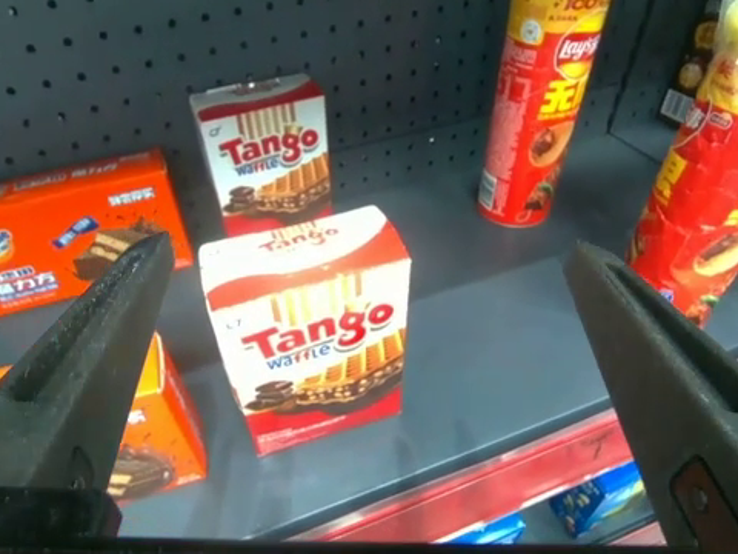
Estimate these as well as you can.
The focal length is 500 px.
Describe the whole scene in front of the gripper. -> A dark grey shelf with a perforated back panel holds packaged snacks, seen between two dark gripper fingers. Red-and-white Tango waffle boxes stand in the middle, with orange snack boxes on the left and red Lay's-style canisters on the right. A red strip runs along the shelf's front edge, and some blue packages are visible below it.
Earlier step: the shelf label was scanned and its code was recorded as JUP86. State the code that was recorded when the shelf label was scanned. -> JUP86
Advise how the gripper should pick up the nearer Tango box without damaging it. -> Grip both sides gently, without crushing
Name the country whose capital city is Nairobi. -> Kenya
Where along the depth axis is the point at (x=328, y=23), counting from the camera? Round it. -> About 41 cm.
